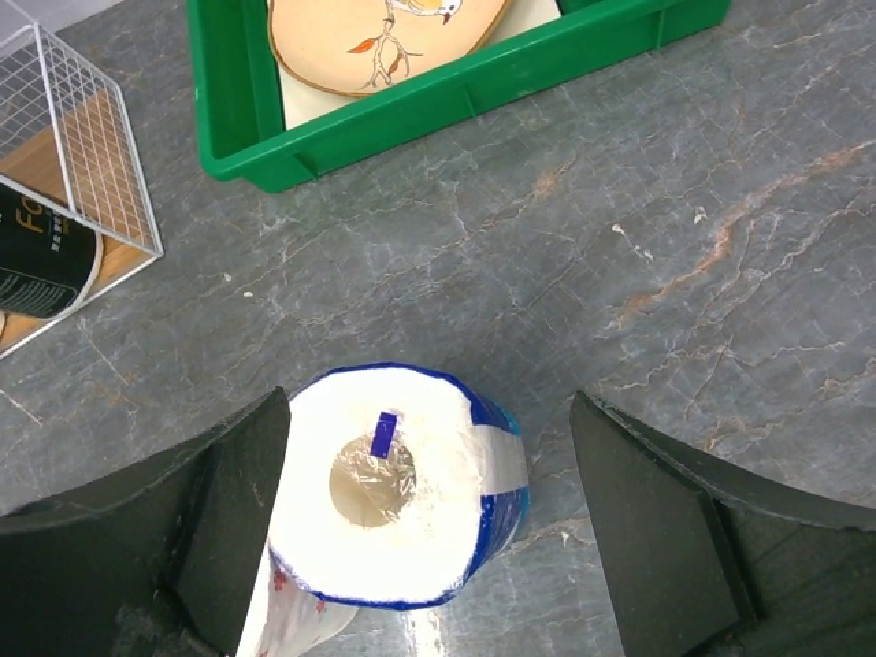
Query: Suppose the camera sits at the origin with axes x forward, y left, z up. Where, in cm, is the blue-wrapped paper towel roll?
Result: (22.1, 1.3, -6.7)
